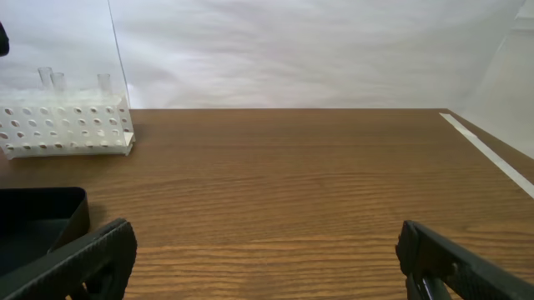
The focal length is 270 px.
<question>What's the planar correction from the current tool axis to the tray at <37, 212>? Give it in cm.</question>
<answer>Left by 27.0 cm, down by 13.9 cm.</answer>
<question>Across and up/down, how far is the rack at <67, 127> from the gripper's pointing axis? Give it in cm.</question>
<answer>Left by 30.3 cm, down by 8.5 cm.</answer>
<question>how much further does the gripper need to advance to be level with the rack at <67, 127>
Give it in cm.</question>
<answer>Roughly 29.7 cm.</answer>
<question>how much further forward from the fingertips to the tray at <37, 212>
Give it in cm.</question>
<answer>Roughly 16.8 cm.</answer>
